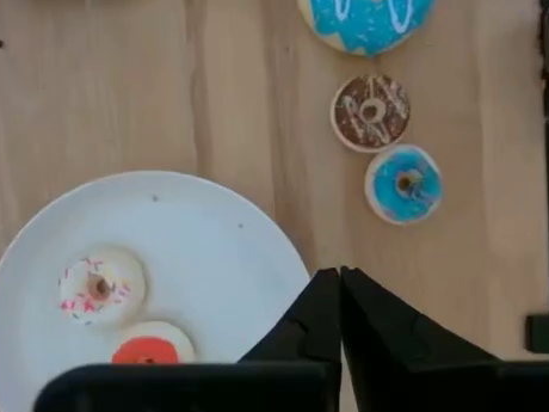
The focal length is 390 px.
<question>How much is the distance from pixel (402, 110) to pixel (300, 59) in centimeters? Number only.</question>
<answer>7.3</answer>
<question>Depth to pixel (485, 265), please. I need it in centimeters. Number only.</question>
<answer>25.6</answer>
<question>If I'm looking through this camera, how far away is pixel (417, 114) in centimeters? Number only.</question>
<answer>25.1</answer>
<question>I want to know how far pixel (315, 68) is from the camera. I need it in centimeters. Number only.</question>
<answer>24.9</answer>
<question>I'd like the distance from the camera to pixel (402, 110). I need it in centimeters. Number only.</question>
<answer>23.4</answer>
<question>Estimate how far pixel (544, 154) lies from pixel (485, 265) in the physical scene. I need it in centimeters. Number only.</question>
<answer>8.7</answer>
